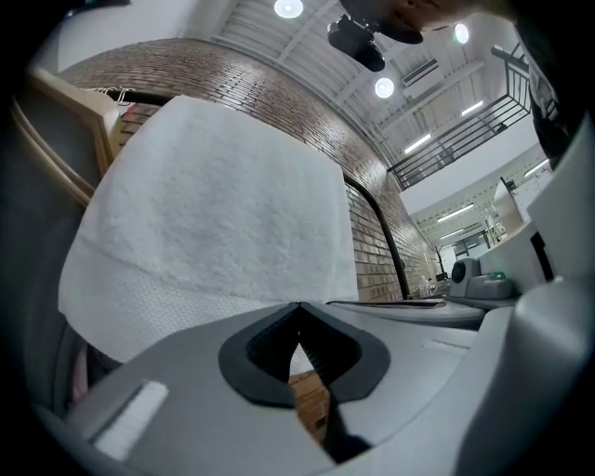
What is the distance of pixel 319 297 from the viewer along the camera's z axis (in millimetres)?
194

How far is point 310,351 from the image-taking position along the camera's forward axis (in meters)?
0.088

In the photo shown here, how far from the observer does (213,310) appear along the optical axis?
0.381 feet
